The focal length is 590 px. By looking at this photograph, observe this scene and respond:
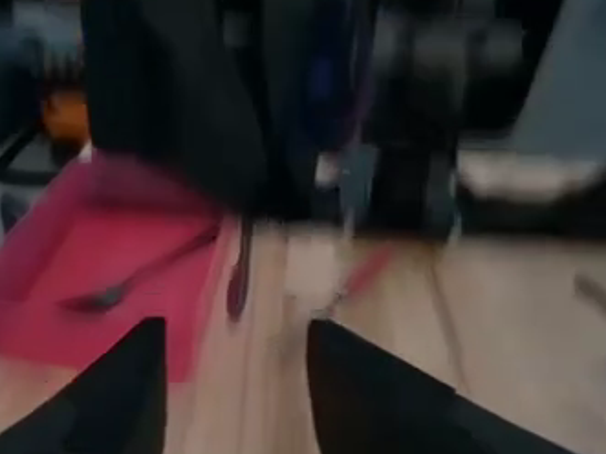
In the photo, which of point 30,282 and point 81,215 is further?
point 81,215

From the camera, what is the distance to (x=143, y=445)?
0.07 m

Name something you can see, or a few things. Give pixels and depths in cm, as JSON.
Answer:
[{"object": "dark utensil", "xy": [140, 273], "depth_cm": 55.6}]

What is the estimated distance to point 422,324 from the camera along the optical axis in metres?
0.53

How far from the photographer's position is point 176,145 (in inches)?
4.89

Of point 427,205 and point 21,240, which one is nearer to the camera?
point 21,240

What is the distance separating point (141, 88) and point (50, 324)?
33.5 cm

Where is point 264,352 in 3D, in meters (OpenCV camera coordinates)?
(-0.033, 0.103, 0.486)

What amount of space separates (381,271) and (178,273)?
19.6 cm

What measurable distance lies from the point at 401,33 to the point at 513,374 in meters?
0.38

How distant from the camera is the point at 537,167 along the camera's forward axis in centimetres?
77.3

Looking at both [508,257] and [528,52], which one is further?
[508,257]

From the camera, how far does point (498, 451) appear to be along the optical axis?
0.216 ft

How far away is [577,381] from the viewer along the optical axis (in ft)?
1.61

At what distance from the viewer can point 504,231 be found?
653 mm

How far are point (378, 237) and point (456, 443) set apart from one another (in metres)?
0.58

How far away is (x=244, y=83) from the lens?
0.371 feet

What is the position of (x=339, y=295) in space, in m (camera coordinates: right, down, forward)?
(0.031, 0.063, 0.554)
